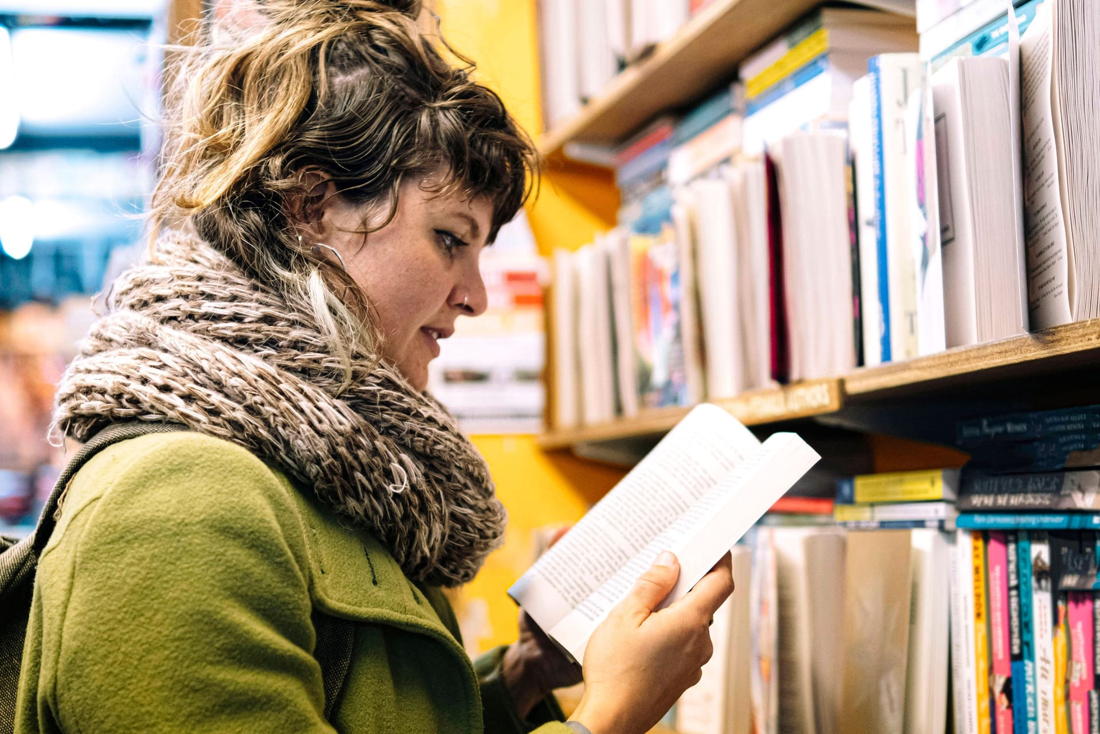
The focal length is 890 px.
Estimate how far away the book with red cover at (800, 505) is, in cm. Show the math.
Endpoints: (772, 505), (833, 507)
Real size ≈ 9.2 cm
Size in the image = √((833 − 772)² + (507 − 505)²) = 61 px
Distance from the camera = focal length × real size ÷ size in the image = 890 × 9.2 ÷ 61 = 134.2 cm
